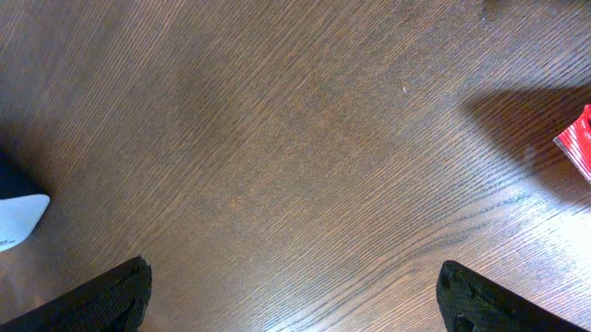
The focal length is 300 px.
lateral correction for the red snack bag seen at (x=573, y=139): right
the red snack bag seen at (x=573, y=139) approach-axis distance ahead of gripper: 74mm
